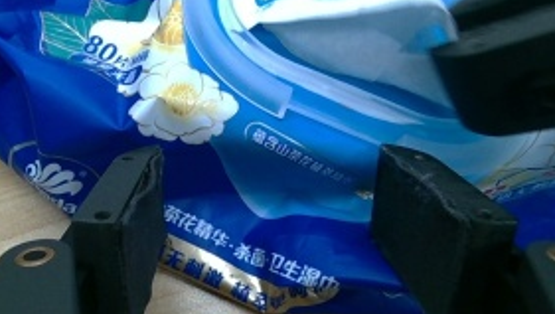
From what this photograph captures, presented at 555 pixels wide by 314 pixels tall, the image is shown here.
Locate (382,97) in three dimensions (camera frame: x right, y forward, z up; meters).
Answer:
(0.025, 0.109, 0.014)

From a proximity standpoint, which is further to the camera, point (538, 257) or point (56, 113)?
point (56, 113)

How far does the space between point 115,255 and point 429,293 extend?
52mm

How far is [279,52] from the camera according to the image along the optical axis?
0.11 meters

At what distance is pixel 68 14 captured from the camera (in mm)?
110

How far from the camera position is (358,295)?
0.332 feet

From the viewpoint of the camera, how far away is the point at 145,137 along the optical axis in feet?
0.31

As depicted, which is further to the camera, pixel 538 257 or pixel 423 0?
pixel 423 0

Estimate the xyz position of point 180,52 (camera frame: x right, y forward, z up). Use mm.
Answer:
(-24, 104, 26)

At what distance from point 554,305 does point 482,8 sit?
0.243 feet

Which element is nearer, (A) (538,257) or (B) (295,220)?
(A) (538,257)

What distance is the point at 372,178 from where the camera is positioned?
0.10 m

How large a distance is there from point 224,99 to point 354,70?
0.03m

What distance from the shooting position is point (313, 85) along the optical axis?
107 millimetres

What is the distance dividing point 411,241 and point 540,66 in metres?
0.04

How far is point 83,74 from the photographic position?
0.323 ft

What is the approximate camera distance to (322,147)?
4.07 inches

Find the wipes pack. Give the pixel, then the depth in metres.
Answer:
(105,83), 0.099 metres
